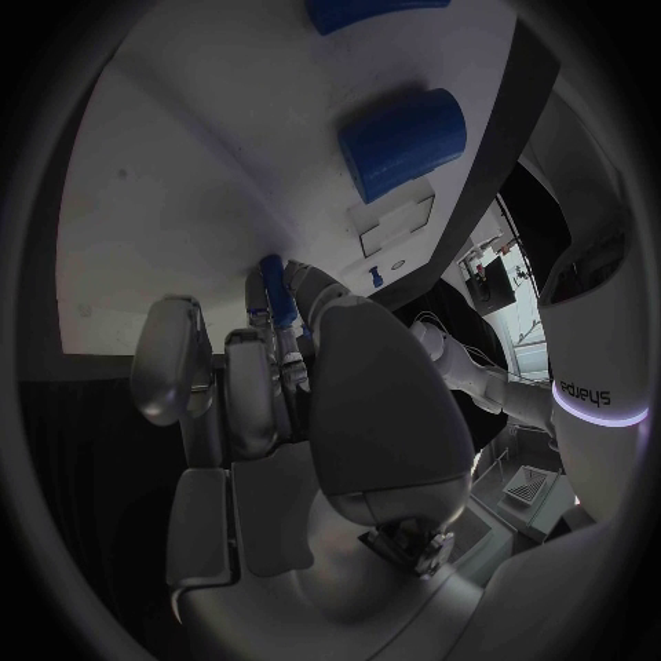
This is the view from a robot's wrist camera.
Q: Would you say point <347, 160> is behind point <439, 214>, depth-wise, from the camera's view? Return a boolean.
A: False
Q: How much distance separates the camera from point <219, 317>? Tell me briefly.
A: I'd estimate 17.1 centimetres.
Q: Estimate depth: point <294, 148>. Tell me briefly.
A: Point <294, 148> sits about 7.5 centimetres away.
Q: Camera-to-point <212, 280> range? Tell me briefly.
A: Close to 11.4 centimetres.
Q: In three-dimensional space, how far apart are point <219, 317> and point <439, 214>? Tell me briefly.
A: My estimate is 26.4 centimetres.
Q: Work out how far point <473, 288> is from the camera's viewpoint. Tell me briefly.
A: 141.6 centimetres, roughly.
